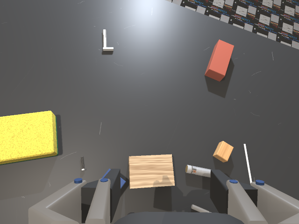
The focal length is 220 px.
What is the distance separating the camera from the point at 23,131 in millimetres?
355

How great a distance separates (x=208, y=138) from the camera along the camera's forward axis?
42.8 centimetres

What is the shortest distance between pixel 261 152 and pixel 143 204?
254mm

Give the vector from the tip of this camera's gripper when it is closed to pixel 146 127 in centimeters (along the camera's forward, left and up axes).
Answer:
(26.4, 1.8, 2.2)

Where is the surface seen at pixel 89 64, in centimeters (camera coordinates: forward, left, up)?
(44.8, 12.4, 9.8)

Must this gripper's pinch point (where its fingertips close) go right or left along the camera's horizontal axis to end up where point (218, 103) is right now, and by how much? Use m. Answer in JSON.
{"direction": "right", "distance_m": 0.134}

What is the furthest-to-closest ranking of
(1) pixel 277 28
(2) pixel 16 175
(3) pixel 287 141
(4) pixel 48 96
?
(1) pixel 277 28, (3) pixel 287 141, (4) pixel 48 96, (2) pixel 16 175

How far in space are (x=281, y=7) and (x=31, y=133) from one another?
2.149 m

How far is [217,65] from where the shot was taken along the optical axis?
0.458m

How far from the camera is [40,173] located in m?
0.366

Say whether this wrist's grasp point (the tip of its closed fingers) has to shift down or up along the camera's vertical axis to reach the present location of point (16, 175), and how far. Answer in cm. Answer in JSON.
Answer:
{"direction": "down", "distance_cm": 5.4}

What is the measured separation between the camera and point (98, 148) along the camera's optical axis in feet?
1.290

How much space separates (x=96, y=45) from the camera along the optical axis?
1.527 ft

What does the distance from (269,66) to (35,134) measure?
1.692 feet

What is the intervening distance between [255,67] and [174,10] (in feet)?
0.776

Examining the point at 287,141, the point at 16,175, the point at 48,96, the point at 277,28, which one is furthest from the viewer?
the point at 277,28

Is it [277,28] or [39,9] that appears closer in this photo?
[39,9]

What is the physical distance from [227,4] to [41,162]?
1843 millimetres

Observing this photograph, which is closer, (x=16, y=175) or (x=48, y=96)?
(x=16, y=175)

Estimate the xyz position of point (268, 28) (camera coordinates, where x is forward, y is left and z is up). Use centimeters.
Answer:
(170.4, -93.6, 66.0)

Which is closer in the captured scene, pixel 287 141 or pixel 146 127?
pixel 146 127

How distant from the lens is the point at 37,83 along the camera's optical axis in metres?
0.419

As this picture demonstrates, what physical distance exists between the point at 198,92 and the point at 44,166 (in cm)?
32.7

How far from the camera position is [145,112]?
0.429m

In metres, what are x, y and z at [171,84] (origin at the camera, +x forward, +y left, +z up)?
(0.458, -0.047, 0.059)

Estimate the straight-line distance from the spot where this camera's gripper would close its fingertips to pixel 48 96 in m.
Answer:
0.340

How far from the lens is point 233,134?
43.8cm
